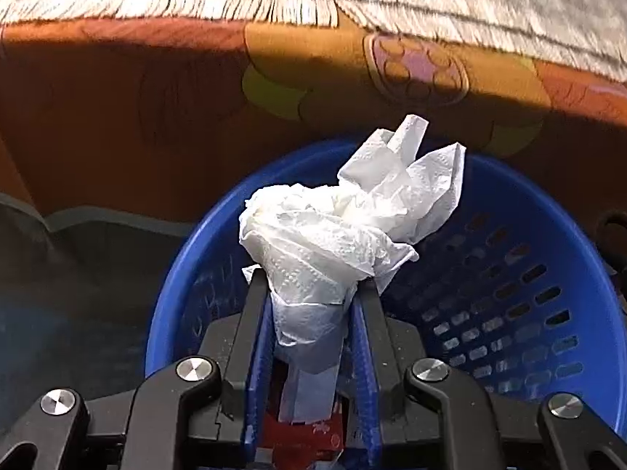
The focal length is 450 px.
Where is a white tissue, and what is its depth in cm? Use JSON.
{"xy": [328, 238], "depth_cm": 11.4}
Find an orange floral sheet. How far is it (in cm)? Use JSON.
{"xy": [69, 120], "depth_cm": 21.7}
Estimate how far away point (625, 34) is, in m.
0.28
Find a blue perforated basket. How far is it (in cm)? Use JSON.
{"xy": [509, 294], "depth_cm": 28.9}
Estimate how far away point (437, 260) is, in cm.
32.8
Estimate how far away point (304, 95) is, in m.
0.21
